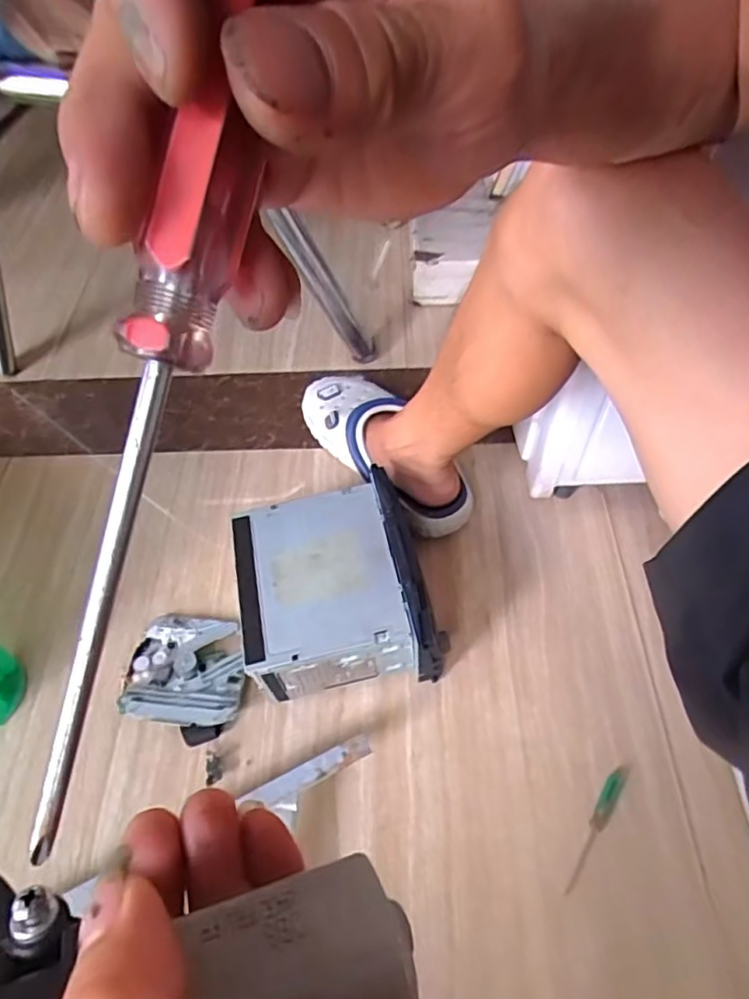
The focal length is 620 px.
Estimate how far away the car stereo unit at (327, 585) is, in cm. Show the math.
Endpoints: (293, 499), (356, 683)
True span ~ 20.4 cm
Span in the image = sqrt((356 - 293)**2 + (683 - 499)**2) = 194 px
Depth = focal length * true span / span in the image = 620 * 20.4 / 194 = 65.2 cm
